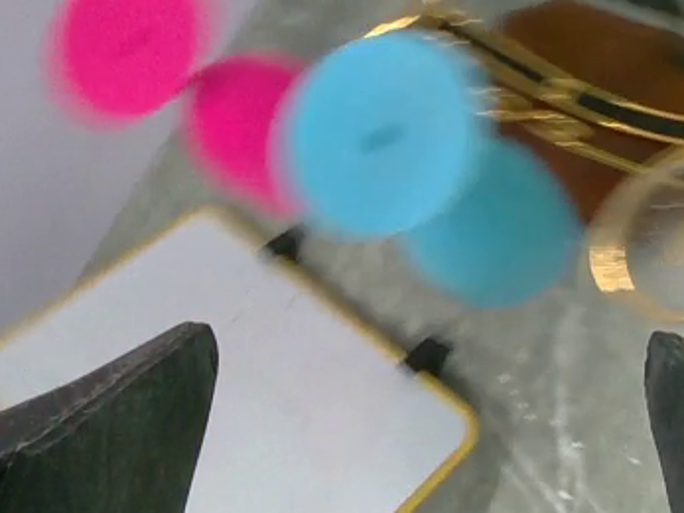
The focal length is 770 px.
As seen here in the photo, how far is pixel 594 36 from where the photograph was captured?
1.678 ft

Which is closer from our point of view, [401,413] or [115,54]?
[115,54]

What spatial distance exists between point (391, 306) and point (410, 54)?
30.3 centimetres

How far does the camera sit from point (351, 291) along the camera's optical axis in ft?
1.896

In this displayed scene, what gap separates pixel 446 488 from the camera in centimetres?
50.8

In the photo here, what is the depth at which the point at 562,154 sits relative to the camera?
0.500 m

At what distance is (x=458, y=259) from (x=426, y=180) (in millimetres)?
77

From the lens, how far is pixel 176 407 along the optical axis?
129 millimetres

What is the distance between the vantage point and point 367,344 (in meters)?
0.527

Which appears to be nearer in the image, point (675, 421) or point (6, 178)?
point (675, 421)

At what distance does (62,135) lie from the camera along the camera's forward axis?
2.101 feet

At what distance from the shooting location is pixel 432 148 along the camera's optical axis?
0.875 feet

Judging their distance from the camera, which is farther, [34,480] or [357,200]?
[357,200]

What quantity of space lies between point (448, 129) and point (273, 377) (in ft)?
0.969

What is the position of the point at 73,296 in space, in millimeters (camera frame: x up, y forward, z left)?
(-29, 589, 193)

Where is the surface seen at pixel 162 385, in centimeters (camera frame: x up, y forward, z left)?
(-2.0, 12.3, 2.7)

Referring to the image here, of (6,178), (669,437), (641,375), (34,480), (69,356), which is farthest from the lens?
(6,178)

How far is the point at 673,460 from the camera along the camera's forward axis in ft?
0.418

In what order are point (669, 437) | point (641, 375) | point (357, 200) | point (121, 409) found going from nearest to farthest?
point (121, 409) → point (669, 437) → point (357, 200) → point (641, 375)

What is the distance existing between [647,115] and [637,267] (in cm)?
27.3

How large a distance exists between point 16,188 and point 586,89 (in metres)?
0.443

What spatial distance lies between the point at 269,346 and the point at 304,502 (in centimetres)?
11.6

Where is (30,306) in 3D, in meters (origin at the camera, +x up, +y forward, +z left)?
(-0.044, 0.711, 0.270)
